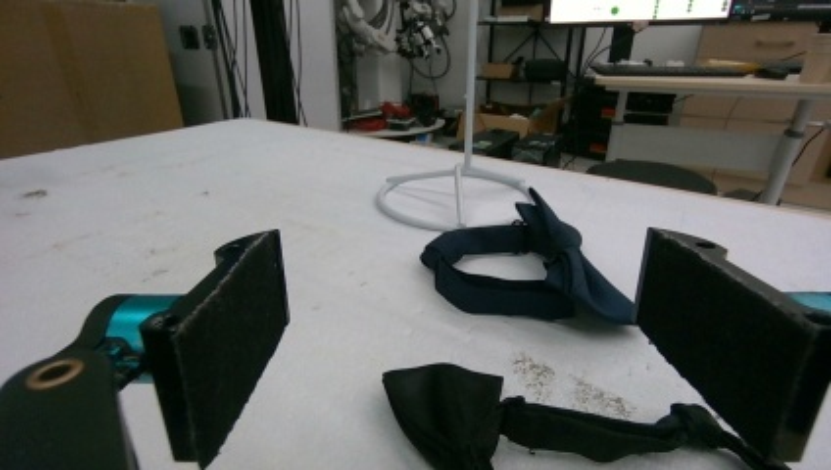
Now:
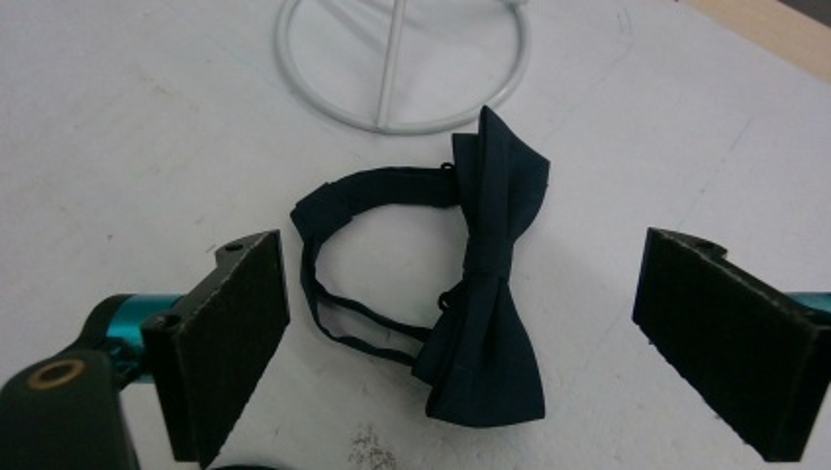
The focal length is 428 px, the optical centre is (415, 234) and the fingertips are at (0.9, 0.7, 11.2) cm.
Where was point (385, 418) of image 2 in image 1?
[531, 348]
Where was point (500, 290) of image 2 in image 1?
[581, 256]
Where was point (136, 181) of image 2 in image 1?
[300, 261]
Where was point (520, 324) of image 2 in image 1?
[603, 276]
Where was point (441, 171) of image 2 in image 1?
[514, 225]
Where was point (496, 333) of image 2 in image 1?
[591, 274]
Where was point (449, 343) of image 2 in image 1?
[564, 278]
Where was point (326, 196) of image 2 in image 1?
[447, 237]
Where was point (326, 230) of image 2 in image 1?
[451, 256]
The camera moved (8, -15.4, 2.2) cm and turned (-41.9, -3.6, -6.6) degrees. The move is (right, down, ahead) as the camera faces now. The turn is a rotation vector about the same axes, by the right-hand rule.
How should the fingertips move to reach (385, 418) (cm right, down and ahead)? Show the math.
Same point in image 1: (531, 348)
Lens distortion: small
Without the rotation = (531, 348) rotated by (41.9, 3.6, 6.6) degrees = (576, 33)
Disparity in y = 33 - 418 = -385 px
Pixels from centre = 33 - 234 = -201 px
Depth = (focal length · move down - pixels from centre · move ahead) / disparity = (428 · (-15.4) - (-201) · 2.2) / (-385) = (-6591.2 - (-442.2)) / (-385) = -6149 / (-385) = 16.0 cm
Right of the camera = (x - centre x) · depth / focal length = (385 - 415) · 16.0 / 428 = -1.1 cm
Down from the camera = (y - centre y) · depth / focal length = (418 - 234) · 16.0 / 428 = 6.9 cm
Offset = (right, down, depth) - fingertips = (-1.1, 6.9, 16.0) - (0.9, 0.7, 11.2) = (-2.0, 6.2, 4.8) cm
Between the fingers? no
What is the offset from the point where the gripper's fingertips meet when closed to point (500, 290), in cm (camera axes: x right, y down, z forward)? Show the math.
Same point in image 1: (581, 256)
Lens distortion: small
Without the rotation = (581, 256) rotated by (41.9, 3.6, 6.6) degrees = (680, -85)
Disparity in y = -85 - 290 = -375 px
Pixels from centre = -85 - 234 = -319 px
Depth = (focal length · move down - pixels from centre · move ahead) / disparity = (428 · (-15.4) - (-319) · 2.2) / (-375) = (-6591.2 - (-701.8)) / (-375) = -5889.4 / (-375) = 15.7 cm
Right of the camera = (x - centre x) · depth / focal length = (500 - 415) · 15.7 / 428 = 3.1 cm
Down from the camera = (y - centre y) · depth / focal length = (290 - 234) · 15.7 / 428 = 2.1 cm
Offset = (right, down, depth) - fingertips = (3.1, 2.1, 15.7) - (0.9, 0.7, 11.2) = (2.2, 1.4, 4.5) cm
Between the fingers? no
